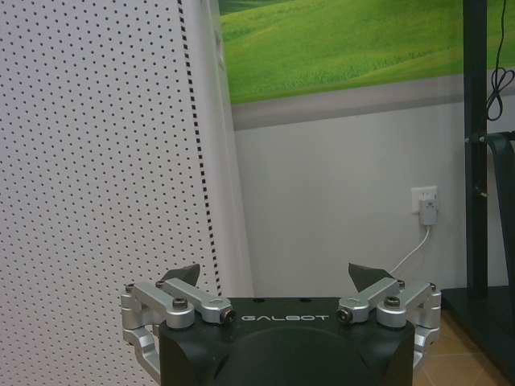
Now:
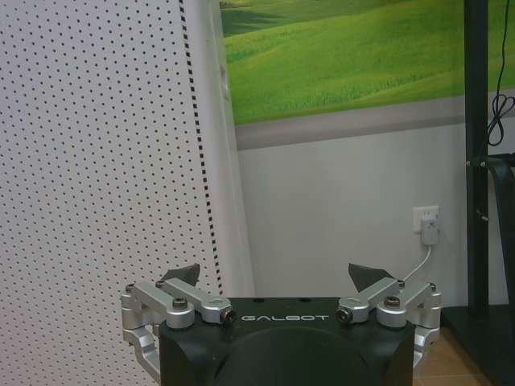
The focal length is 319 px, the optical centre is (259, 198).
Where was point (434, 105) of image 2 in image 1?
[432, 84]
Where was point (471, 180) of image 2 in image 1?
[471, 157]
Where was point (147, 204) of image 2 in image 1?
[140, 166]
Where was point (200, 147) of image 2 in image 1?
[194, 107]
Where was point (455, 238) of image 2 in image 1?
[454, 219]
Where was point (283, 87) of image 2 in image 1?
[280, 65]
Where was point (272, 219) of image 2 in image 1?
[269, 200]
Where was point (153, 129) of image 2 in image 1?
[146, 88]
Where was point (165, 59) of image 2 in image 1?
[158, 15]
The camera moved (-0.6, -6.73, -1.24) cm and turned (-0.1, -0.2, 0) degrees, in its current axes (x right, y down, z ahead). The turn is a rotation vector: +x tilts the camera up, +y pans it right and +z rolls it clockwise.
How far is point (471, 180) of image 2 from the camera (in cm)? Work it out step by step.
In image 1: (471, 157)
Lens distortion: small
With the camera's turn undone = (471, 157) rotated by (0.1, 0.2, 0) degrees = (473, 156)
Shift in y = 156 − 180 = -24 px
Pixels from centre = 156 − 198 = -42 px
Depth = (focal length × move down − pixels from centre × move ahead) / shift = (319 × (-6.73) − (-42) × (-1.24)) / (-24) = (-2146.87 − 52.08) / (-24) = -2198.95 / (-24) = 91.6 cm
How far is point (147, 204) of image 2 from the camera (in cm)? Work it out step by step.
In image 1: (140, 166)
Lens distortion: small
With the camera's turn undone = (140, 166) rotated by (0.1, 0.2, 0) degrees = (141, 165)
Shift in y = 165 − 204 = -39 px
Pixels from centre = 165 − 198 = -33 px
Depth = (focal length × move down − pixels from centre × move ahead) / shift = (319 × (-6.73) − (-33) × (-1.24)) / (-39) = (-2146.87 − 40.92) / (-39) = -2187.79 / (-39) = 56.1 cm
